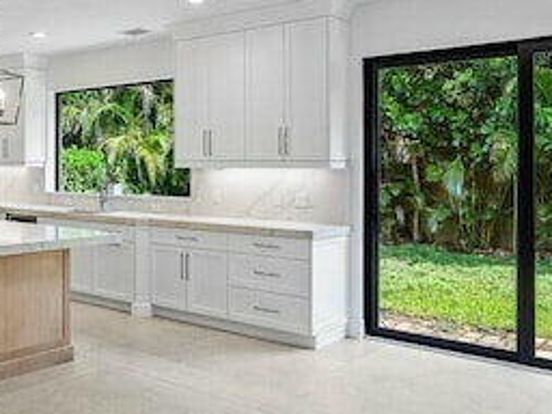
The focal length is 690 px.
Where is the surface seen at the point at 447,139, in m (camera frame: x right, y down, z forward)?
(1.22, -0.51, 5.35)

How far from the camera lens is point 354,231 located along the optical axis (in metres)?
5.47

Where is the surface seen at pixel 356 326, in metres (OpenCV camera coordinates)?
(0.57, 0.89, 5.48)

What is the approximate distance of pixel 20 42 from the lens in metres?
6.57

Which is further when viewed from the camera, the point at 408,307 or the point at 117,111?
the point at 117,111

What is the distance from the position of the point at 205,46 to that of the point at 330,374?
2.83 meters

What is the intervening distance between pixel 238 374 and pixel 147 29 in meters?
3.25

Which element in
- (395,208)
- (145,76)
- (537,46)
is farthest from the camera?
(145,76)

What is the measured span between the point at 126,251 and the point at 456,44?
3.12 metres

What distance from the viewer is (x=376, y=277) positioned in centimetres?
551

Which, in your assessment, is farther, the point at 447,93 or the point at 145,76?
the point at 145,76

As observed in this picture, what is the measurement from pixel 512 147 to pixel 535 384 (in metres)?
1.55

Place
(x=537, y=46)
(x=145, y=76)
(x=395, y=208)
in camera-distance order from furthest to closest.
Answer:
(x=145, y=76)
(x=395, y=208)
(x=537, y=46)

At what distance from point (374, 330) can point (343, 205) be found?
97cm

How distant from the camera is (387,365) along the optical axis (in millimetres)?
4795

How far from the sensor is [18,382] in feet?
13.2

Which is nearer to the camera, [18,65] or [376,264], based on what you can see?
[376,264]

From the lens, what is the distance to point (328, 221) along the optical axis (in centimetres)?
559

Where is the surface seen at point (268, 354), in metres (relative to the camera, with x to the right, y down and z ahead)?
(-0.08, 1.01, 4.93)

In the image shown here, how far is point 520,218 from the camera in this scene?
15.8ft

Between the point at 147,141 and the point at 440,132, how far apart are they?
9.45 feet

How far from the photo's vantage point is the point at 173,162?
6.39 m

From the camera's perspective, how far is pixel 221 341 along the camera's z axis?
5.24 meters
